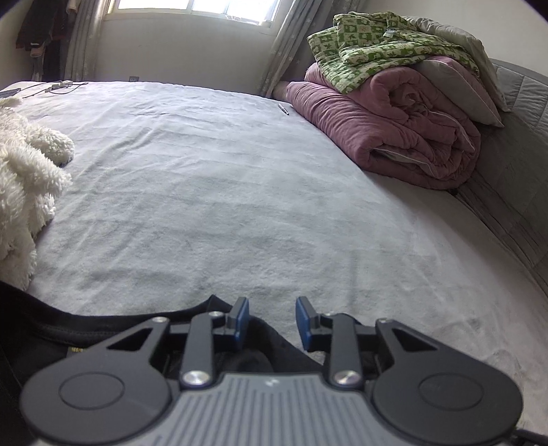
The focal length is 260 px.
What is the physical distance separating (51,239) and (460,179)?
3.317 ft

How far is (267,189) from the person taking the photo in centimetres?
35.0

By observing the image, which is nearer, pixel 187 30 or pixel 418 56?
pixel 418 56

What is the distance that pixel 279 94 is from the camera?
1699mm

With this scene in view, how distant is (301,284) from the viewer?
0.225 m

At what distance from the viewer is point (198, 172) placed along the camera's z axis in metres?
0.338

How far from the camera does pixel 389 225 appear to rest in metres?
0.376

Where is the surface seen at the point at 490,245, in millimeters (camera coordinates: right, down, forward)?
(553, 43, 481)

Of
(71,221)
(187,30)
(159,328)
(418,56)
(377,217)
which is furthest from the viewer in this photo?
(187,30)

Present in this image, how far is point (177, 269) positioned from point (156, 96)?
71.9 centimetres

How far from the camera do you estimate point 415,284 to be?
273 millimetres

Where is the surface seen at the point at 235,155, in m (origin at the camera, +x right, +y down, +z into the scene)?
(-0.065, -0.114, 0.422)

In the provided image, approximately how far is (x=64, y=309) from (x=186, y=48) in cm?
214.7

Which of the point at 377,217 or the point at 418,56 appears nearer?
the point at 377,217

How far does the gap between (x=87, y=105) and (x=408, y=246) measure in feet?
2.581

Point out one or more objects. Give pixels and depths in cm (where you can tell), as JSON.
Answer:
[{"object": "pen", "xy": [283, 110]}, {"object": "headboard", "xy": [526, 136]}, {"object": "pale bedsheet", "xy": [223, 188], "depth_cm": 32.3}, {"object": "green checked blanket", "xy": [385, 47], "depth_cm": 54.4}, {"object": "white plush toy", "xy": [23, 192]}, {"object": "grey pillow", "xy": [457, 67], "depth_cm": 44.5}]

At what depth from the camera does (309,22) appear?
152.6cm

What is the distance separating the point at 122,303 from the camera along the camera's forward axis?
15.6 cm
